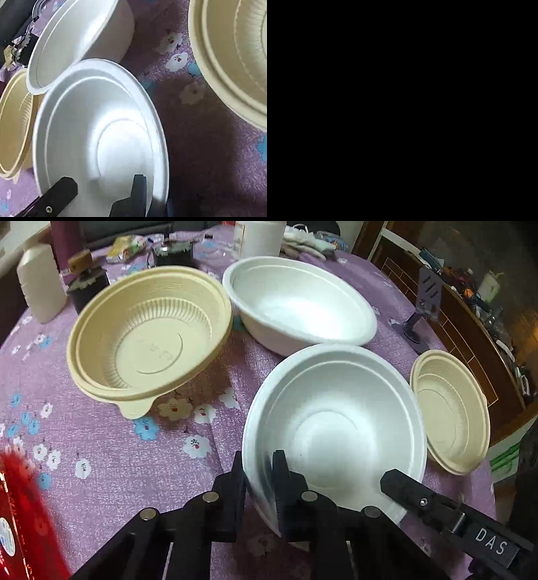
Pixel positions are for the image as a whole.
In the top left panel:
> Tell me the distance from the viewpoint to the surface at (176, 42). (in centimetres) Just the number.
18.4
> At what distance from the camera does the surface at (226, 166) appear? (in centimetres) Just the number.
12.2
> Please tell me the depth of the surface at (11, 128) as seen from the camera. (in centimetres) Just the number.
30.8
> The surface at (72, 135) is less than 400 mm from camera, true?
Yes
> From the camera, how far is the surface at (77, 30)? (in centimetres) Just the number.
25.7
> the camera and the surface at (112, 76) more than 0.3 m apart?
No
